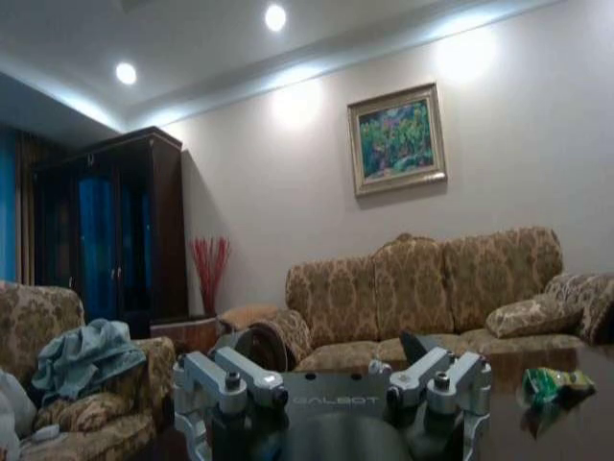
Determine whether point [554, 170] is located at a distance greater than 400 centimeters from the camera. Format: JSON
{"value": false}
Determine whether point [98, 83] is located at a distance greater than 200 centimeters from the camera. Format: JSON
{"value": true}
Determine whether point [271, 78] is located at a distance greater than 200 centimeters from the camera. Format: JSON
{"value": true}
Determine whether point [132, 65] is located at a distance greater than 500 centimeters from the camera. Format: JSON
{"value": false}
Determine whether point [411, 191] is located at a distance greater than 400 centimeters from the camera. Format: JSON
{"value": false}
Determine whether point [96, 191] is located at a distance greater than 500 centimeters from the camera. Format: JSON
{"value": false}
